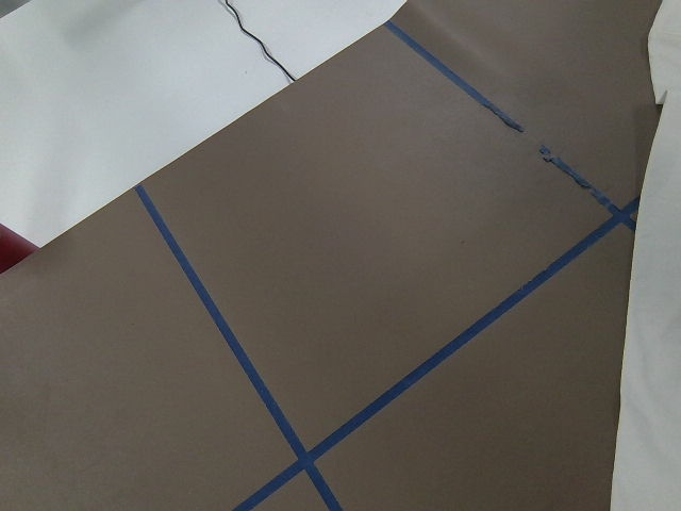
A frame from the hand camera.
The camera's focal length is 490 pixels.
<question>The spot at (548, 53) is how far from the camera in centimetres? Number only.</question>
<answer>61.4</answer>
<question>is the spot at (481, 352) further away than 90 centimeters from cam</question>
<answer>no</answer>
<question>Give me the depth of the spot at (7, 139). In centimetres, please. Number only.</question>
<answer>86.0</answer>
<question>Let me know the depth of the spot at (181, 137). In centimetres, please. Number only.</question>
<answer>79.6</answer>
